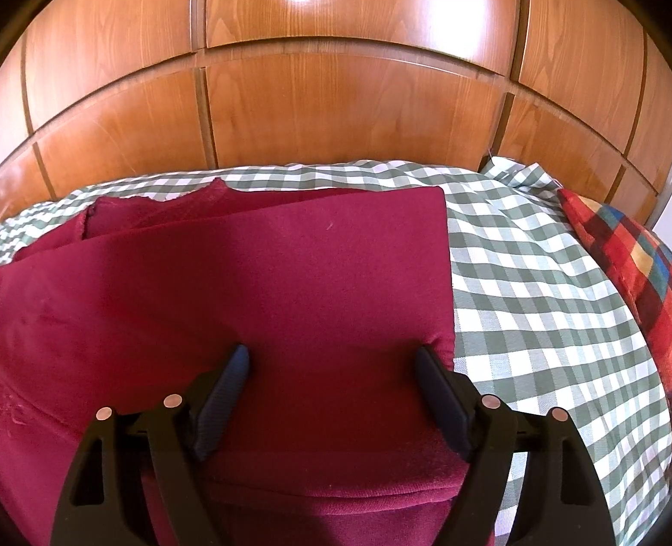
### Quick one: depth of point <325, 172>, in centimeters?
23.9 centimeters

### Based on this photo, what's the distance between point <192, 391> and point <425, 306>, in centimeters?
10.8 centimeters

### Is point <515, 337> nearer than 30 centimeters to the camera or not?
Yes

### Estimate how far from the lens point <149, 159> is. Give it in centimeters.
28.8 centimeters

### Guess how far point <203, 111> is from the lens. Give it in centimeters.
26.0 centimeters

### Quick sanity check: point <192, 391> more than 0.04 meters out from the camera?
Yes

